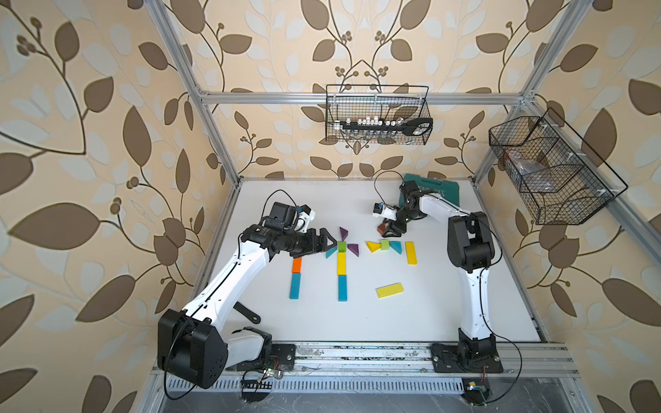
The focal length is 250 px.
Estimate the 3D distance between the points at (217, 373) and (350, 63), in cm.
90.9
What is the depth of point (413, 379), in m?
0.722
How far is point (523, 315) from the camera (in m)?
0.843
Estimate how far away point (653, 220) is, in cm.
55.9
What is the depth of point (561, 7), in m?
0.738
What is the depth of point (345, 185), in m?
1.216
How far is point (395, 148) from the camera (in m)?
1.129
